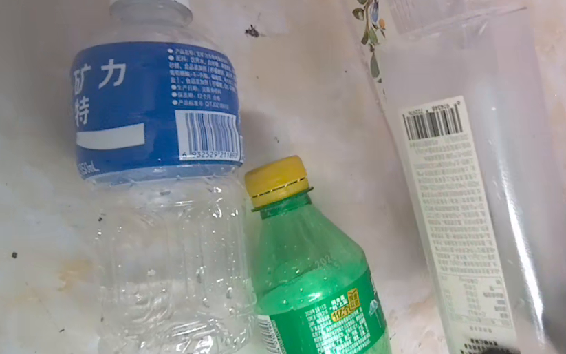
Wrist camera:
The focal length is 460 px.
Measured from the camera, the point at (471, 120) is 16.7 cm away.
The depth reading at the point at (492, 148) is 16.5 cm.
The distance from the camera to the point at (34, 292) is 22.6 cm.
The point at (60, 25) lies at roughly 24.0 cm from the camera.
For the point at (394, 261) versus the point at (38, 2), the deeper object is the point at (394, 261).
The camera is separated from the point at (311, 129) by 29.0 cm.
